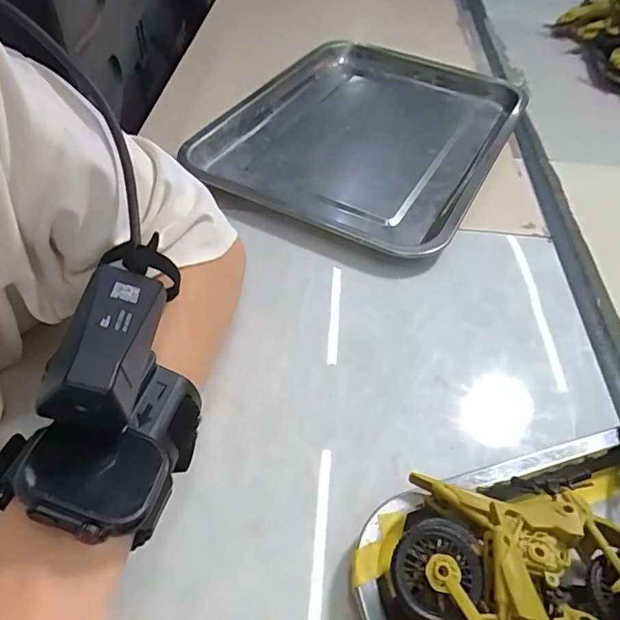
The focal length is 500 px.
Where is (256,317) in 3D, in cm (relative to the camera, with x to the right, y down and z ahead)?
(-3.9, 0.5, 36.7)

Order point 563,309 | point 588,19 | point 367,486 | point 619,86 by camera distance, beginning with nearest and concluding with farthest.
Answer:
point 367,486, point 563,309, point 619,86, point 588,19

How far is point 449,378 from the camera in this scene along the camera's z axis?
13.49 inches

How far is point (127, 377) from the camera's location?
0.190 meters

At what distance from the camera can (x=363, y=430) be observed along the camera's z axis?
30.6 centimetres

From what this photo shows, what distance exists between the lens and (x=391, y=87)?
62.0 centimetres

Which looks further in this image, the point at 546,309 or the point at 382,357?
the point at 546,309

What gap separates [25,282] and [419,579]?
0.740ft

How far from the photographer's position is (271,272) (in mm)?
395

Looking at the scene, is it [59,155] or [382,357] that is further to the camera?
[382,357]

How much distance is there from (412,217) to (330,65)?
0.898 feet

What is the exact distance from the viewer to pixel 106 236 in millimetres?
252

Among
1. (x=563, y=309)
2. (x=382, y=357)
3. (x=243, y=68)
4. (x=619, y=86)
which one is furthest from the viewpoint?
(x=243, y=68)

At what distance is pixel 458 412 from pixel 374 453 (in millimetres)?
66

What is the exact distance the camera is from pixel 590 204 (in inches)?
21.32

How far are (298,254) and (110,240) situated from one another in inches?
6.97

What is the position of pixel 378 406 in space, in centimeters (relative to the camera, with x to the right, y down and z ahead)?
(4.4, 6.1, 31.9)

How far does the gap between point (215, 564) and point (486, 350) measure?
0.228 m

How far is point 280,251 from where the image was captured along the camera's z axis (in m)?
0.408

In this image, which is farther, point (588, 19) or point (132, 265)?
point (588, 19)

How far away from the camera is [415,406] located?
32.5cm

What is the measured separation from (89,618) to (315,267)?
0.900 feet

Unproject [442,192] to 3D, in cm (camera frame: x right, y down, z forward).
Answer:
(12.4, -11.0, 46.9)
